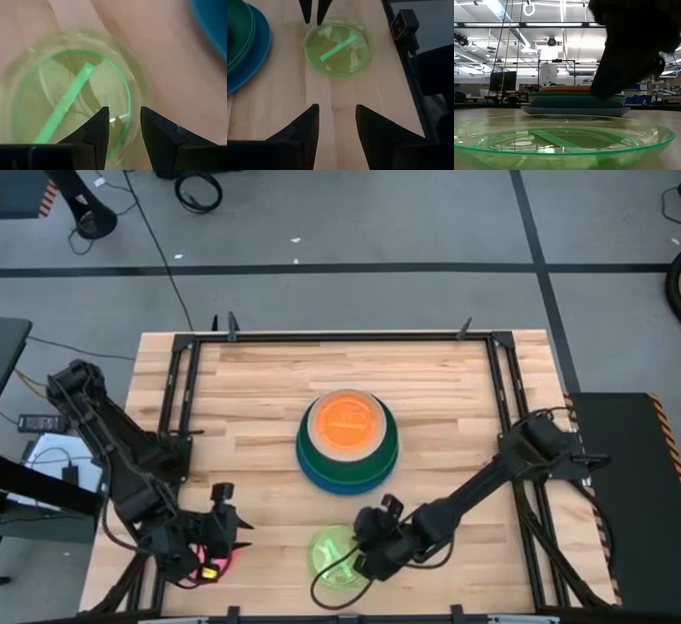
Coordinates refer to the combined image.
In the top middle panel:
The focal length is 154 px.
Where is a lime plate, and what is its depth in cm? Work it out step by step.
Location: (336, 49)
Endpoints: (302, 46), (371, 46)
Apparent size = 371 - 302 = 69 px
True size ≈ 15.2 cm
Depth = focal length × true size / apparent size = 154 × 15.2 / 69 = 33.9 cm
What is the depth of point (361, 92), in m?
0.293
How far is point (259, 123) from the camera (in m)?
0.269
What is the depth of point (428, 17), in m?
1.492
